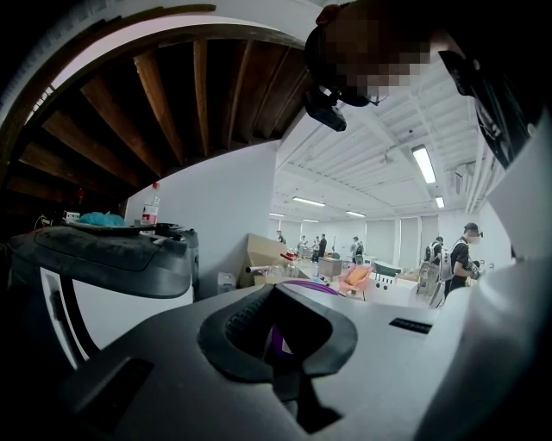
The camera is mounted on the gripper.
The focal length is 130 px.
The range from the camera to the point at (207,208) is 136 cm.
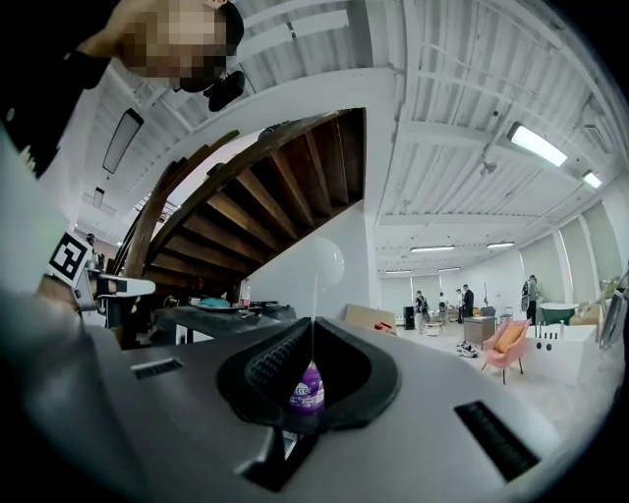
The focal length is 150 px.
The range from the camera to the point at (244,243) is 157 cm.
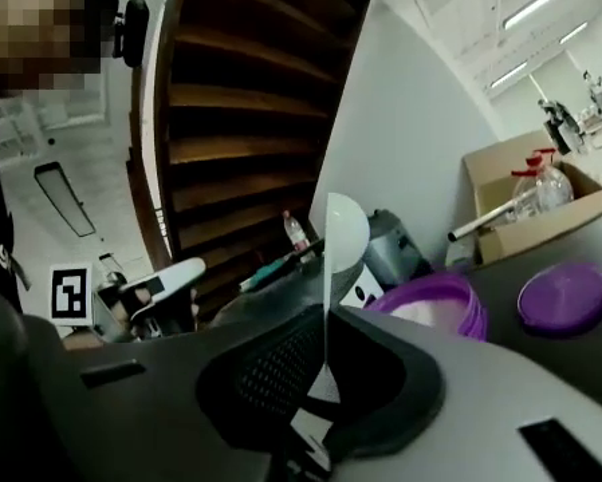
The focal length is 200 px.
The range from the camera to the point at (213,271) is 167 cm.
